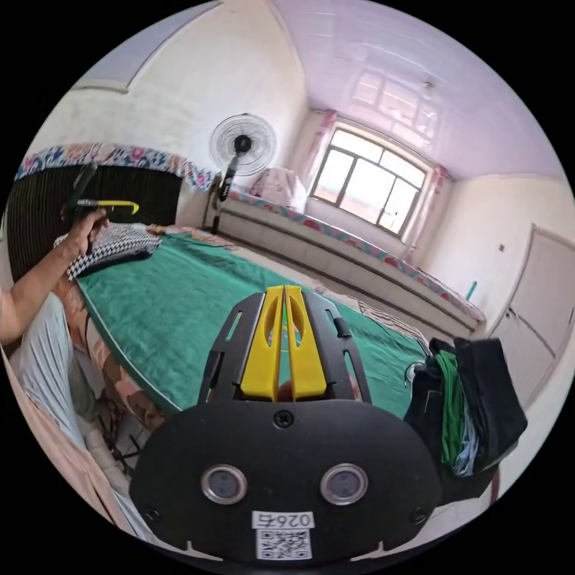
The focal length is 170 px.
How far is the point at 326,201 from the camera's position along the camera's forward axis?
3.020 m

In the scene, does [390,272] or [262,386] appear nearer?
[262,386]

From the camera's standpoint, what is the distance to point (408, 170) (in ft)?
7.277

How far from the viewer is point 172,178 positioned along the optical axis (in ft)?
3.028

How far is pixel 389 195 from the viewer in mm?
2626

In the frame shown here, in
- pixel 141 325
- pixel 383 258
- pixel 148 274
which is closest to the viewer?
pixel 141 325

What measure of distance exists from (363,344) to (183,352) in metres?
0.678

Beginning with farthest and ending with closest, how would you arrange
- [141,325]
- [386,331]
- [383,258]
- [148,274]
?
[383,258]
[386,331]
[148,274]
[141,325]

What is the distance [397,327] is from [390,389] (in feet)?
1.735

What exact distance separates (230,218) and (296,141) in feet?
7.704

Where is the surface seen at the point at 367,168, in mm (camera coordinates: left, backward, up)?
(-1590, -2498, 2393)

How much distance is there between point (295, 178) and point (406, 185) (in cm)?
228.2

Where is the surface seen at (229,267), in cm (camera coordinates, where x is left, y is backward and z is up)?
(28.9, -84.6, 13.3)

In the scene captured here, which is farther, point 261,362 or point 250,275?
point 250,275

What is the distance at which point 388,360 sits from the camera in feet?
2.031

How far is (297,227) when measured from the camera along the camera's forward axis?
151.4 cm

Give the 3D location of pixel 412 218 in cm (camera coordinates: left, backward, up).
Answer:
(-257.2, -261.3, 149.7)

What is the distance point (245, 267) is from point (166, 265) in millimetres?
406

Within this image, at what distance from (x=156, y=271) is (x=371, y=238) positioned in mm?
3444

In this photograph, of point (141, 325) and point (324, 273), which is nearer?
point (141, 325)

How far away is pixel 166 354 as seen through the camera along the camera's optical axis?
33.0 centimetres

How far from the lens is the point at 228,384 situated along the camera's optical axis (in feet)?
0.202

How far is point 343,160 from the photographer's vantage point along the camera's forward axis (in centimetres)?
255.1
